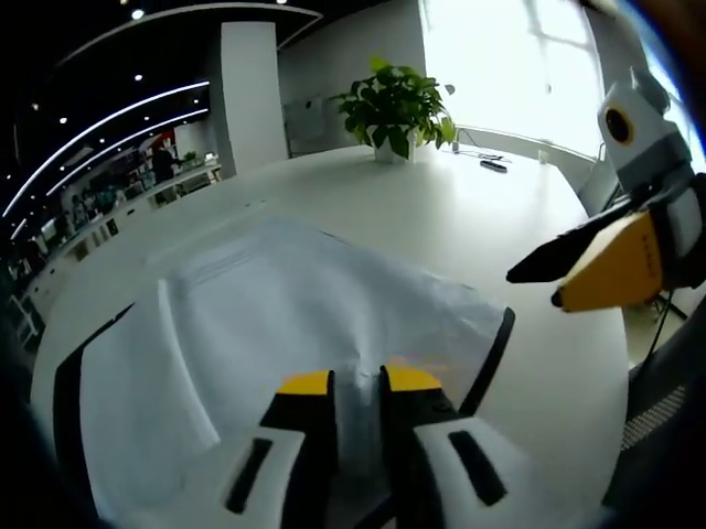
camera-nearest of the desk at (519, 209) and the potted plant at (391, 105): the desk
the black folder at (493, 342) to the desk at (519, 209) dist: 12.5 in
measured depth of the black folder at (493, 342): 5.1 in
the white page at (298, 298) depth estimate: 6.9 in
